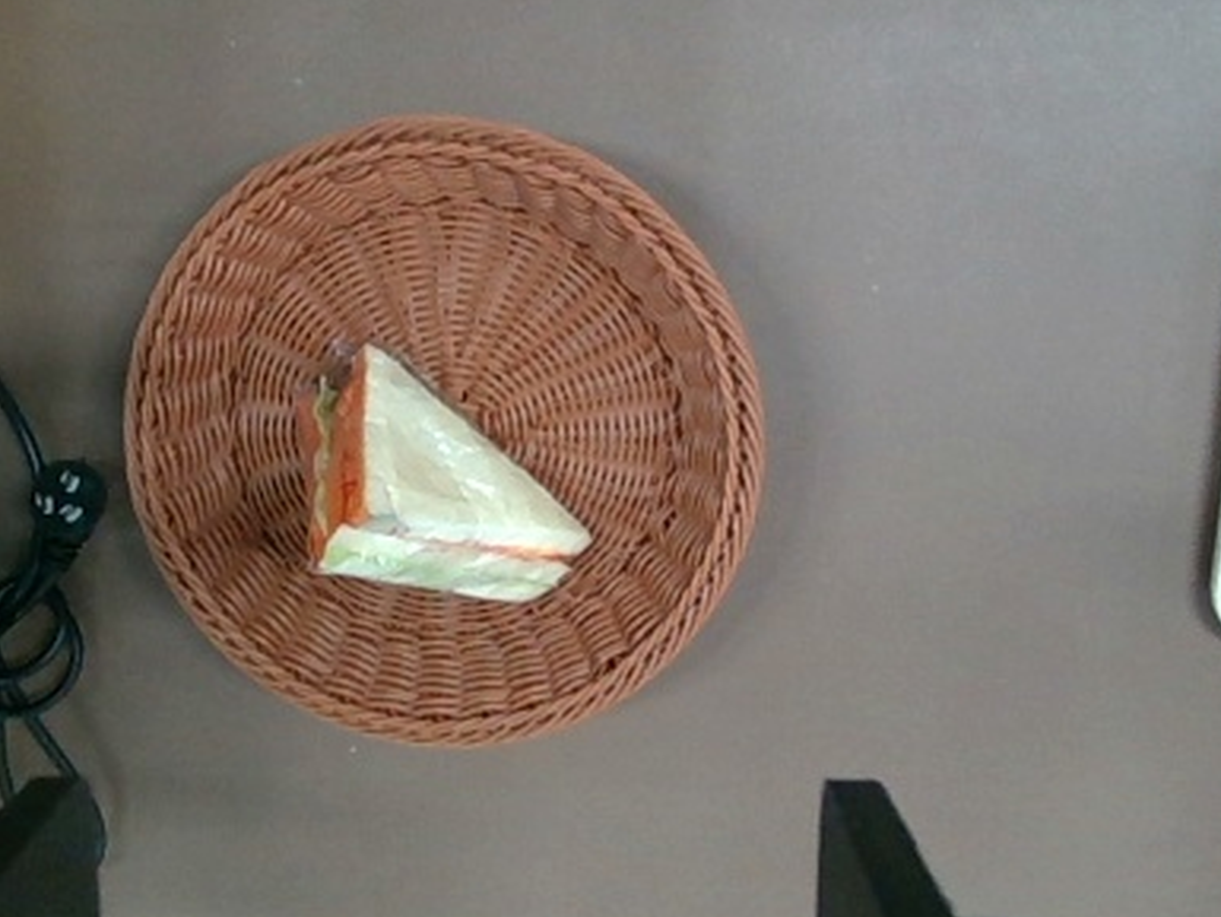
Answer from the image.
[request] Is a small cleared corner of the counter enough for the basket at pixel [585, 274] if it's enough for the sandwich?
[reply] no
[request] When packing a bag, which of the sandwich or the basket at pixel [585, 274] is the bulkier item to fit in?
[reply] the basket
